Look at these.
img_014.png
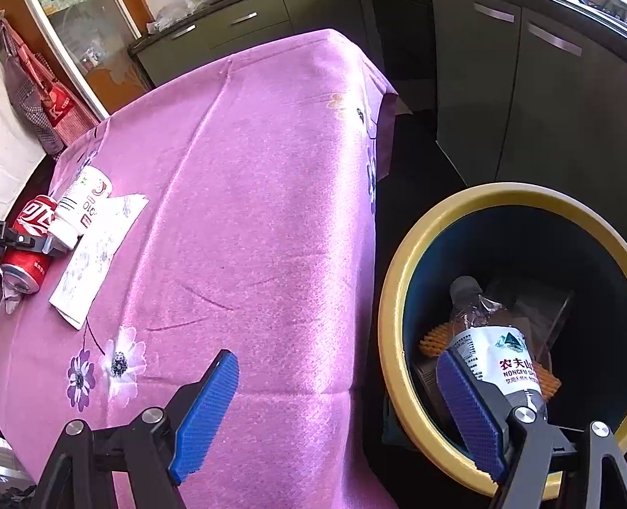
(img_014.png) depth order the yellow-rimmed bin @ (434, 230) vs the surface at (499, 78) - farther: The surface at (499, 78).
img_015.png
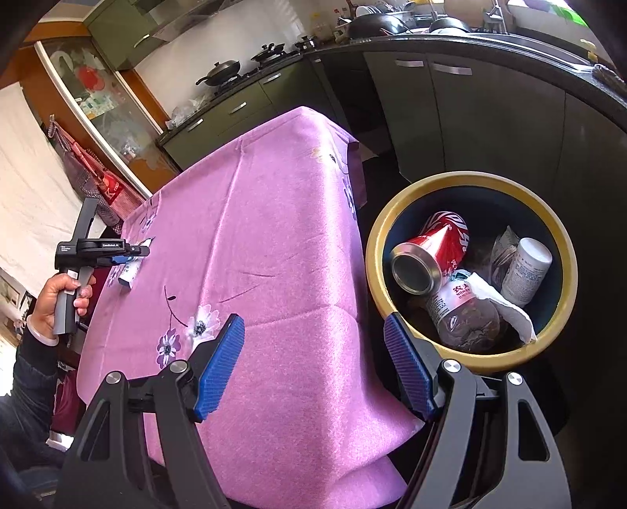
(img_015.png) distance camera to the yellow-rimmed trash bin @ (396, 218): 10.3 inches.
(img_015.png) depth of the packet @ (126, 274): 13.6 inches.
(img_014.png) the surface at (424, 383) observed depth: 8.5 inches.
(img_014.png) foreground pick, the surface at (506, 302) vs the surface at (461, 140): The surface at (506, 302).
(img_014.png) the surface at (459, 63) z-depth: 25.3 inches.
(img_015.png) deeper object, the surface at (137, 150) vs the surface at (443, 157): The surface at (137, 150).
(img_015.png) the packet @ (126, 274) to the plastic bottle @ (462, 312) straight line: 19.7 inches.
